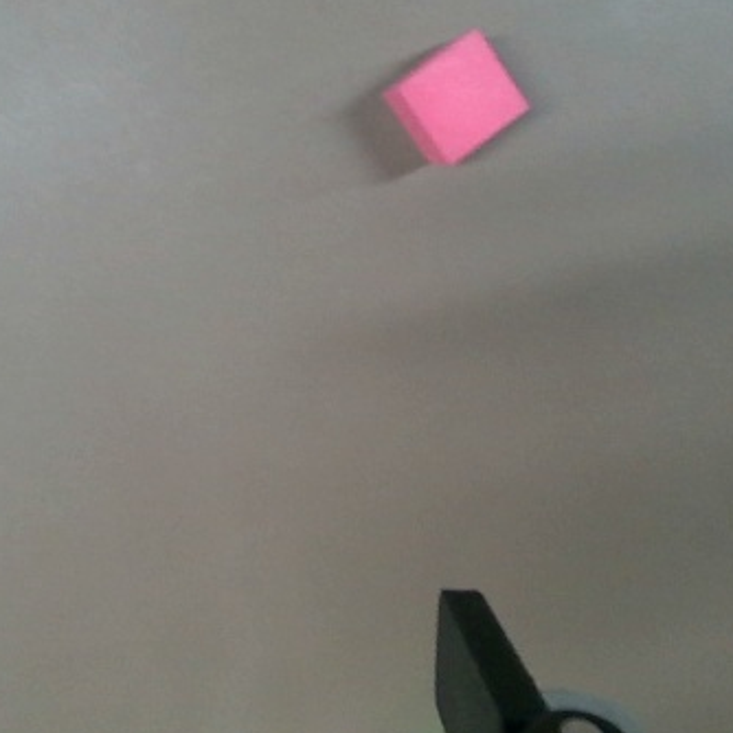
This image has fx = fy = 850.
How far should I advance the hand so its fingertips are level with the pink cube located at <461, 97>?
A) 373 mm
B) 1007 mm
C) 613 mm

A) 373 mm

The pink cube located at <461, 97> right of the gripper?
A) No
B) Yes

B) Yes

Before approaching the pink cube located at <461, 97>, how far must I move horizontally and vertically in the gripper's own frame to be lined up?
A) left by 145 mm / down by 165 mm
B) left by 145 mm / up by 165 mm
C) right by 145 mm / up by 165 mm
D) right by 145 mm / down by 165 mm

C) right by 145 mm / up by 165 mm

